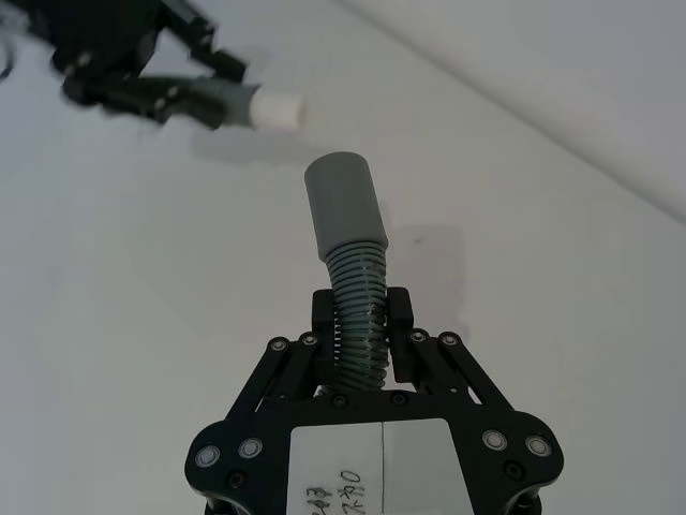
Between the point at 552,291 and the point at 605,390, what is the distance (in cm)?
6.7

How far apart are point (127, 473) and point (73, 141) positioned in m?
0.313

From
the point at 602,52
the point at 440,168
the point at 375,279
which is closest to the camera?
the point at 375,279

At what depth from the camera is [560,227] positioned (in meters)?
0.304

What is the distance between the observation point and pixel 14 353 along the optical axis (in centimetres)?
29.7

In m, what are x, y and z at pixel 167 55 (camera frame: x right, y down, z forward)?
(-0.195, -0.222, 0.459)

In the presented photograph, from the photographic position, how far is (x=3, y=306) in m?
0.317

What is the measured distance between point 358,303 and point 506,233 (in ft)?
0.610

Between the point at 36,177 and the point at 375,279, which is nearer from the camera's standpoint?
the point at 375,279

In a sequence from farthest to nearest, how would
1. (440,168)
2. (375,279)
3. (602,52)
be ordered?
(440,168) → (602,52) → (375,279)

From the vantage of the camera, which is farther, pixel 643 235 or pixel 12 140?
pixel 12 140

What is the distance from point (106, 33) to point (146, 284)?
0.172m

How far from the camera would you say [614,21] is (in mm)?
257

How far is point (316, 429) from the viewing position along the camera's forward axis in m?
0.108

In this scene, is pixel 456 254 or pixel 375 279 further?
pixel 456 254

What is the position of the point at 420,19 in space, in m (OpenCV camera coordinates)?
(0.069, -0.218, 0.383)

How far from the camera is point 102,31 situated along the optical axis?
0.209 meters

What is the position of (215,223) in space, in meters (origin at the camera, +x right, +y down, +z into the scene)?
(-0.103, -0.027, 0.335)

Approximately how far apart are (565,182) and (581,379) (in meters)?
0.151

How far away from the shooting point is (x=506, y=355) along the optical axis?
26.3cm

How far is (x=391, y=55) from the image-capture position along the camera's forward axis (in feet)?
1.364

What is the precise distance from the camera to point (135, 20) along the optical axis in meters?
0.217

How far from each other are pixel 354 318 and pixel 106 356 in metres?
0.217
